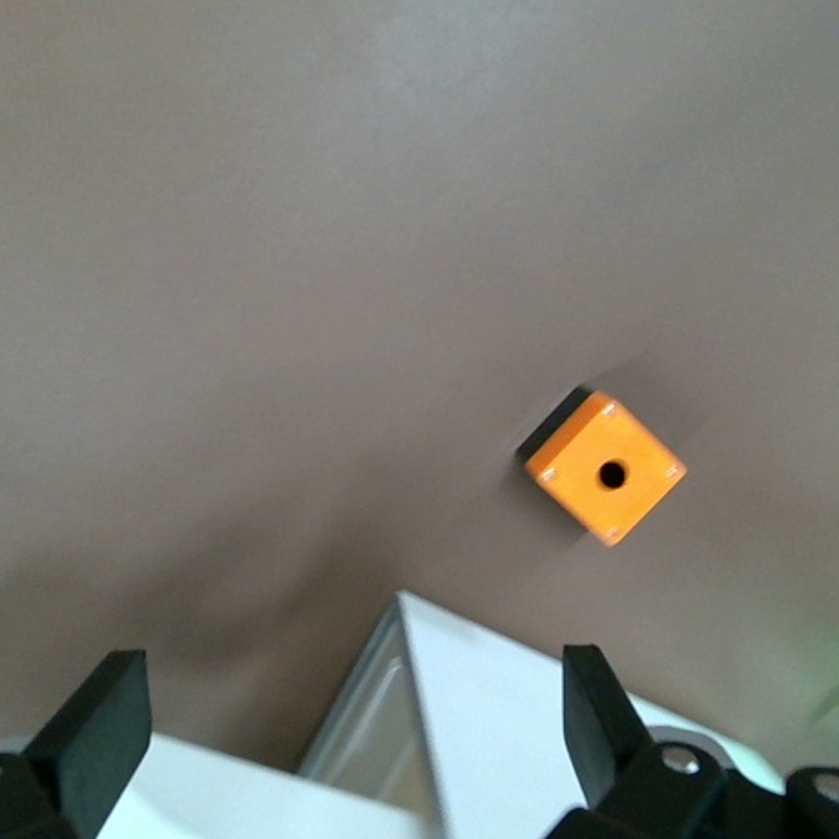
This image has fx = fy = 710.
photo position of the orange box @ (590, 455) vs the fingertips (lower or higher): higher
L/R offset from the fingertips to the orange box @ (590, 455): right: 140 millimeters
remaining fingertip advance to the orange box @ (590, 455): 311 millimeters
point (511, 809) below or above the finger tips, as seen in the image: below
